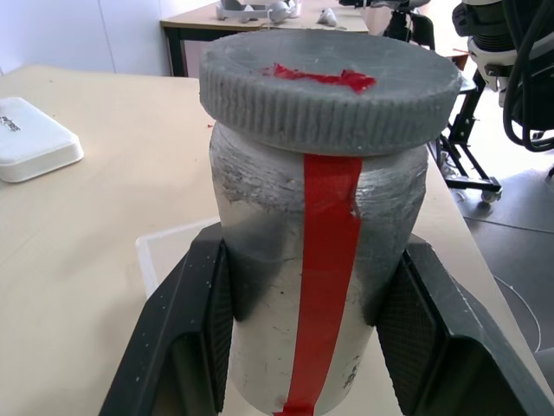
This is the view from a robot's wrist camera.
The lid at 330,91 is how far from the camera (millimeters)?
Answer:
53 mm
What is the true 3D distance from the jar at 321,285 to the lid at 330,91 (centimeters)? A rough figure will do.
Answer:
4 cm
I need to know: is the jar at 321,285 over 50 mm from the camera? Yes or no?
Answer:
yes
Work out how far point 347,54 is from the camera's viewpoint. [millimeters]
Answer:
70 mm
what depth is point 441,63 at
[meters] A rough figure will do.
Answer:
0.07 m
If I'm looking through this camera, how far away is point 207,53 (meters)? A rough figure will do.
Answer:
0.06 m
